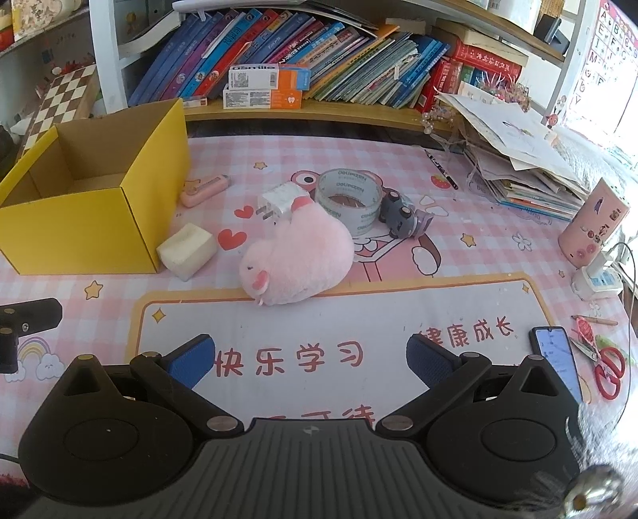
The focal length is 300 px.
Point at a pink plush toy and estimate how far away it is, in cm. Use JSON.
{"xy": [309, 254], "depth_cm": 25.5}
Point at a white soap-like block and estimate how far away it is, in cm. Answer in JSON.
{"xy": [184, 253], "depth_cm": 28.5}
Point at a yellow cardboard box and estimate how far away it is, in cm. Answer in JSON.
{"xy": [89, 201], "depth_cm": 20.8}
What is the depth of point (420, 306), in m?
0.308
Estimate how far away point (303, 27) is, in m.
0.418
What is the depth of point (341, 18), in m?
0.411
